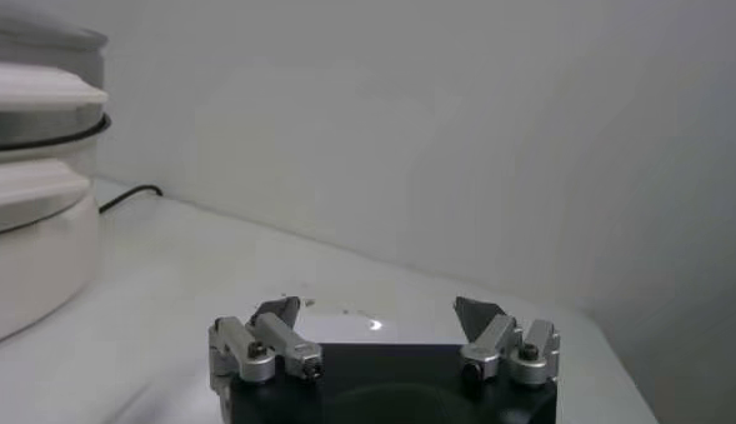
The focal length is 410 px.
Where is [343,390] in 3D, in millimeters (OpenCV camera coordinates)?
(-9, 60, 137)

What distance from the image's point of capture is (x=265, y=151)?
56.3 centimetres

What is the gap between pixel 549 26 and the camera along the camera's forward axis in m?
0.45

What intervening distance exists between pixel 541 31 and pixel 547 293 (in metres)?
0.32

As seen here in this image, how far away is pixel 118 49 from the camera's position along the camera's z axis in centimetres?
56.5

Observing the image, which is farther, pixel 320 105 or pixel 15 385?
pixel 320 105

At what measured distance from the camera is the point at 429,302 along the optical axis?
49.0 cm

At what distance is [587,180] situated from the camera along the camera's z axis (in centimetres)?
48.8

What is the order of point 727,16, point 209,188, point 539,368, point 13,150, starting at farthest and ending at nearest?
point 209,188, point 727,16, point 13,150, point 539,368

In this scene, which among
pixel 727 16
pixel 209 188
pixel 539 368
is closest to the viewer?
pixel 539 368

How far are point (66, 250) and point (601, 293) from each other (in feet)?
1.91

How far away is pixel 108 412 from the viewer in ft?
0.87

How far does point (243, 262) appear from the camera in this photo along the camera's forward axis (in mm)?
484

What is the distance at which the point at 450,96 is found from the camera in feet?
1.61

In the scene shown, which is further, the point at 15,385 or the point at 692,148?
the point at 692,148

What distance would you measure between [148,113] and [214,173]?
5.13 inches

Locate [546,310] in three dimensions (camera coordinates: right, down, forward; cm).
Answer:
(23.1, 12.8, 53.3)

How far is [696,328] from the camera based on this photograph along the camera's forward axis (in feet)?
1.70

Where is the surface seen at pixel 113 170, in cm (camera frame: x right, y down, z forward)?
(-40.0, -6.5, 62.8)

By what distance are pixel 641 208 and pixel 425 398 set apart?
0.47 meters

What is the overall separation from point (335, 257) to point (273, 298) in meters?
0.14

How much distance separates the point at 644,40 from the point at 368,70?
30.1 centimetres

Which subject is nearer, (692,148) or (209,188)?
(692,148)
